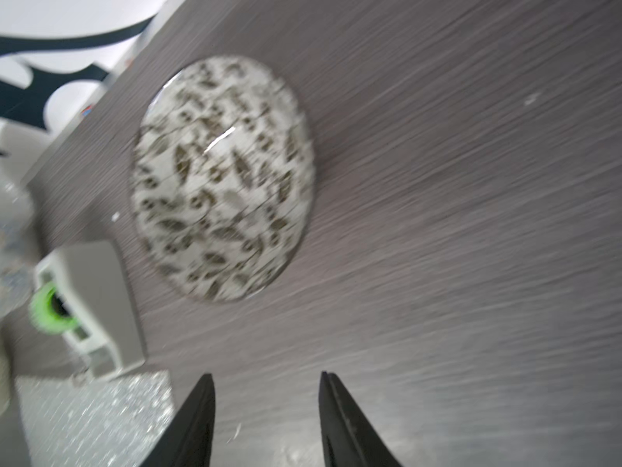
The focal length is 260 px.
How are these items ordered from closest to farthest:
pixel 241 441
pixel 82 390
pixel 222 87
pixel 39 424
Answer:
1. pixel 222 87
2. pixel 241 441
3. pixel 82 390
4. pixel 39 424

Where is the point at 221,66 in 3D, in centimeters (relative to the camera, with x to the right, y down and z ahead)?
(-4.6, -7.9, 12.7)

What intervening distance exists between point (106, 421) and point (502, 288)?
38.1cm

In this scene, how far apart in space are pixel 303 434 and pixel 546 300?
0.16 m

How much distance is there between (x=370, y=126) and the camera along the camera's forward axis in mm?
164

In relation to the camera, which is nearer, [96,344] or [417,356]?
[417,356]

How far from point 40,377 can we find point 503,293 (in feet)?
1.69

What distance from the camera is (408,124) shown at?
15.7cm

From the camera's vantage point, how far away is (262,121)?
15.8 centimetres

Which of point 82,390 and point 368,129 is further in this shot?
point 82,390

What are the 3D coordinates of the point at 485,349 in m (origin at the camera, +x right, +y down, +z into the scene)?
(0.088, 0.056, 0.149)

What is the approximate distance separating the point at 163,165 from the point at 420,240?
16.2 cm

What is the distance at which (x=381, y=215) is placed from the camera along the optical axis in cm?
16.3

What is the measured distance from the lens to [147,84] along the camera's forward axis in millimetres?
227

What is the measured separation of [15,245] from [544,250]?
0.45 m

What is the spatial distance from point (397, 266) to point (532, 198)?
6.8 cm

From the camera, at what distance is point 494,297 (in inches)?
5.80

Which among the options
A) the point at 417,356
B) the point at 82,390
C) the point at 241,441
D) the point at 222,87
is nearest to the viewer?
the point at 222,87

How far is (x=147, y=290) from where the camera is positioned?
229mm

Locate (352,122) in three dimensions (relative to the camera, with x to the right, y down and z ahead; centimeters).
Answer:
(2.4, -6.4, 16.7)

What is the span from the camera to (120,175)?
242 millimetres

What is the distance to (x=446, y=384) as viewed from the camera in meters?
0.15
